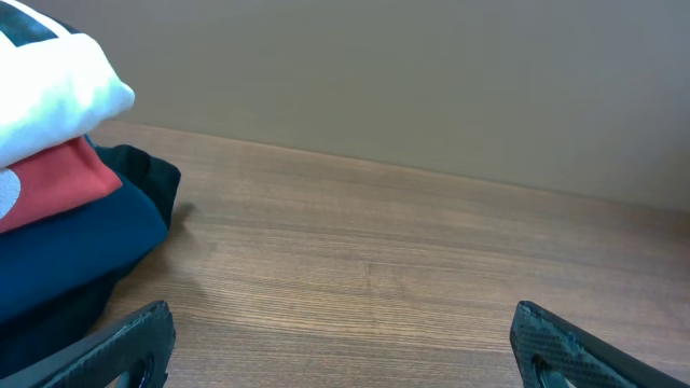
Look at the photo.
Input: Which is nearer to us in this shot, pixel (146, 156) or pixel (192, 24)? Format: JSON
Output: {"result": "pixel (146, 156)"}
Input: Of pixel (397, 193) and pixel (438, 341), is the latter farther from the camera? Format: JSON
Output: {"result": false}
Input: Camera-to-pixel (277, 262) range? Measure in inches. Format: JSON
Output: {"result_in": 14.1}
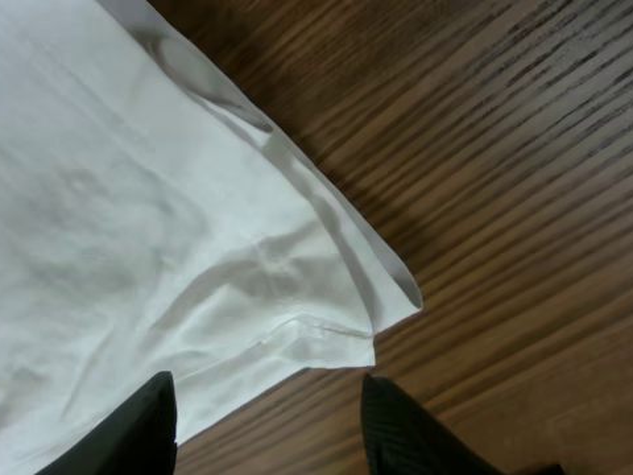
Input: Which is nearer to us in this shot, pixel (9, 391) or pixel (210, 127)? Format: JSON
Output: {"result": "pixel (210, 127)"}
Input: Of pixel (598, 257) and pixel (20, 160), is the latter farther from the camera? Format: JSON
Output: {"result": false}
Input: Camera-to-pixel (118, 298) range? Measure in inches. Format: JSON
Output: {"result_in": 6.3}
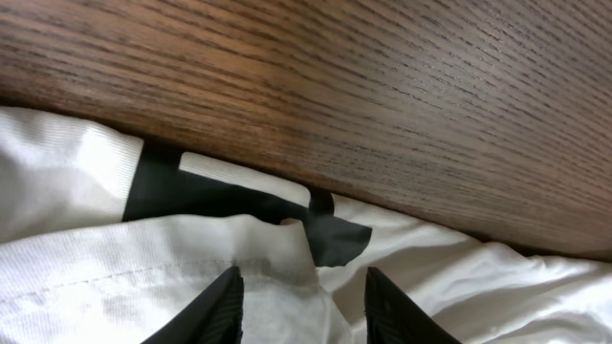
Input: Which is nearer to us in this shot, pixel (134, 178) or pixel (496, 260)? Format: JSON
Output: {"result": "pixel (134, 178)"}
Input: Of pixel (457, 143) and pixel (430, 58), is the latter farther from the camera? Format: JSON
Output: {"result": false}
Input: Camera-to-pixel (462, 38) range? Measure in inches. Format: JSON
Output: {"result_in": 3.8}
